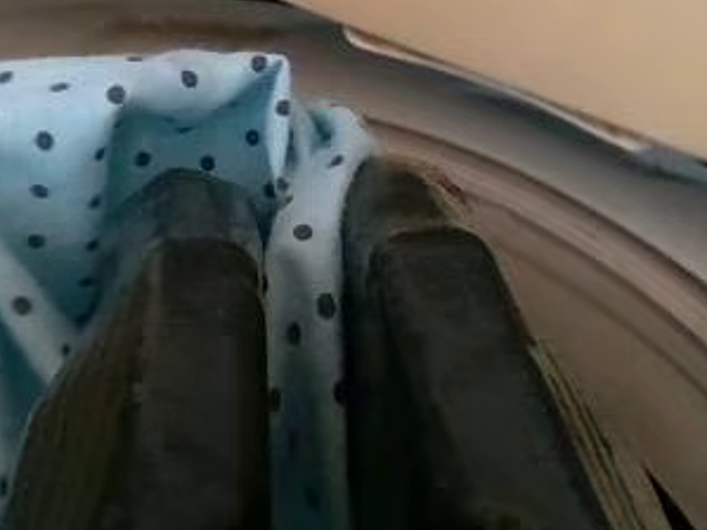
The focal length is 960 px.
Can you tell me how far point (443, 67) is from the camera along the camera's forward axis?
11.41 inches

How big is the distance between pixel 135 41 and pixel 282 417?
0.223 m

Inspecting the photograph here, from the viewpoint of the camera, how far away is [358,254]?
3.04 inches

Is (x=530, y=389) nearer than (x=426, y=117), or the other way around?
(x=530, y=389)

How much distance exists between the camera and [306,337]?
0.077 m

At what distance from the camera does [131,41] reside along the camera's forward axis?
27.5 centimetres

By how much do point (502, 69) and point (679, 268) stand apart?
8.6 cm

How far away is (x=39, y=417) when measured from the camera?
60 millimetres

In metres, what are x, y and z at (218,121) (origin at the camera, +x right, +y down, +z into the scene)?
(-0.013, -0.014, 0.094)

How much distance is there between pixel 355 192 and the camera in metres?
0.086

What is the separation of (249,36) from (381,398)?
24.0cm

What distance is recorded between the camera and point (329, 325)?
7.7 centimetres

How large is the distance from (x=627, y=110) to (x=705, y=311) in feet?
0.223

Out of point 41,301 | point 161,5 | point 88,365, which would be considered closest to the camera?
point 88,365

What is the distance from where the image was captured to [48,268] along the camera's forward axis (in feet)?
0.296

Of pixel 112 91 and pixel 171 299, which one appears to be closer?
pixel 171 299

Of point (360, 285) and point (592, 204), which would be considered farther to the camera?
point (592, 204)

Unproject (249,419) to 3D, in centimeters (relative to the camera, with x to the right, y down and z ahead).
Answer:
(-0.7, 0.9, 6.1)

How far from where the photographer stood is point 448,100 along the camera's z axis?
0.317m

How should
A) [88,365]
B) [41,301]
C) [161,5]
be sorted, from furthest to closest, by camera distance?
[161,5] > [41,301] > [88,365]

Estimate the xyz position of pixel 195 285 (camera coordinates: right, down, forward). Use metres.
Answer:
(-0.011, 0.001, 0.068)

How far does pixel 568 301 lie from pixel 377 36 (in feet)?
0.333

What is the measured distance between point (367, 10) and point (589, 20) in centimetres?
6.2
